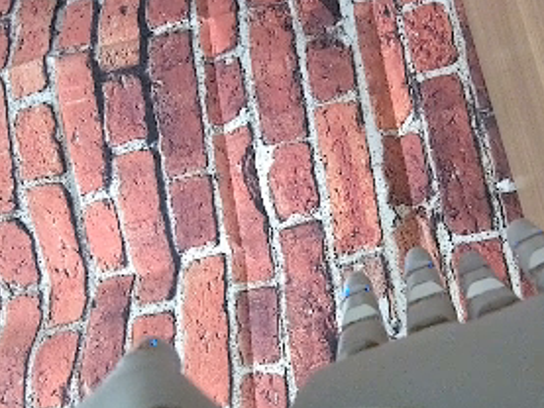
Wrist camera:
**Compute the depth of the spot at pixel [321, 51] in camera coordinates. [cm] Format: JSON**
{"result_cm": 58.1}

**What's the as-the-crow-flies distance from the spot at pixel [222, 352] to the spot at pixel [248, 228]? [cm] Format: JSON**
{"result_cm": 14.0}

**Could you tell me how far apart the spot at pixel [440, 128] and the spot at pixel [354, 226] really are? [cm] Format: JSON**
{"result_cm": 15.3}

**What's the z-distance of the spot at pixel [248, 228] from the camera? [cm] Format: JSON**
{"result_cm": 57.0}

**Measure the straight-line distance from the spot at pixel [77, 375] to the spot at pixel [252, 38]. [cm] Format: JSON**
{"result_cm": 45.3}

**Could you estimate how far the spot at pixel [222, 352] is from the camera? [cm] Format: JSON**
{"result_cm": 54.4}

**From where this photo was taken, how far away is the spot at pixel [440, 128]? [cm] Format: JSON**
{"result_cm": 50.5}

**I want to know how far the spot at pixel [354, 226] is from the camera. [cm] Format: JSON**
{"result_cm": 50.9}

